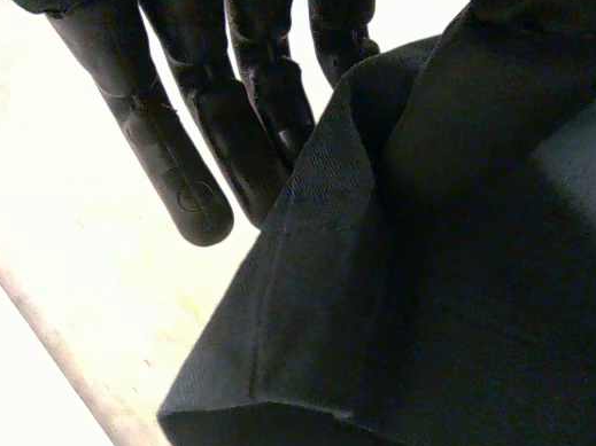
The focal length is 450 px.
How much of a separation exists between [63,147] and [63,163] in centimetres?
3.2

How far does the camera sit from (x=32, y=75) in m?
0.93

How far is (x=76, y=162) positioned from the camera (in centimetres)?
88.1

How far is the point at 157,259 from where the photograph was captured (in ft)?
2.72

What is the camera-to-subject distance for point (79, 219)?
864 millimetres

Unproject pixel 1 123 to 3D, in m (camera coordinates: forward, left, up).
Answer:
(0.923, 0.584, 0.197)

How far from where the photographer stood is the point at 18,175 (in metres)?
0.90

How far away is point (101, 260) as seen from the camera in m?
0.84

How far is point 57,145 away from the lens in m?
0.89

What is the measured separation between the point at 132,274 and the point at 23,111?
0.40 m

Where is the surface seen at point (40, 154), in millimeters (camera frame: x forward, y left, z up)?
(897, 495, 133)

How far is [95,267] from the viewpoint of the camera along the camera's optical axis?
2.763 ft

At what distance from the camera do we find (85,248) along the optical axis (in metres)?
0.85

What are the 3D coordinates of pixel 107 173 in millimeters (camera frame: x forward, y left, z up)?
(866, 356, 92)
